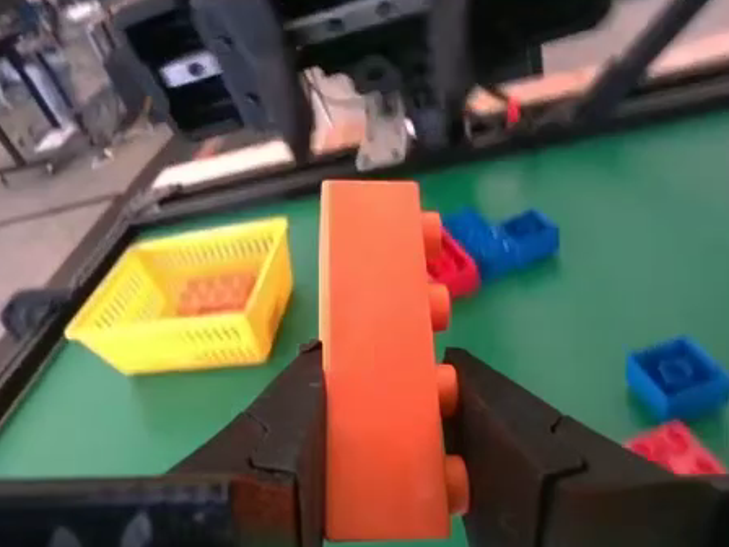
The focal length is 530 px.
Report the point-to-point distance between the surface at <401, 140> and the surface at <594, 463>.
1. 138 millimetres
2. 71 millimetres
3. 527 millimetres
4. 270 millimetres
3

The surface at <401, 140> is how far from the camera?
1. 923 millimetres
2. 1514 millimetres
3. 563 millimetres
3

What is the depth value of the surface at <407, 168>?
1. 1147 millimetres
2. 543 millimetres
2

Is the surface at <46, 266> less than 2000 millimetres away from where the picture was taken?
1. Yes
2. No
2

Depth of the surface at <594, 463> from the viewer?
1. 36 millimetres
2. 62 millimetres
2

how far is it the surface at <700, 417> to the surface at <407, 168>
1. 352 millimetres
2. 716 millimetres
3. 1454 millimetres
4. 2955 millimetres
1

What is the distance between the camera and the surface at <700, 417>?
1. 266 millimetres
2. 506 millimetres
1

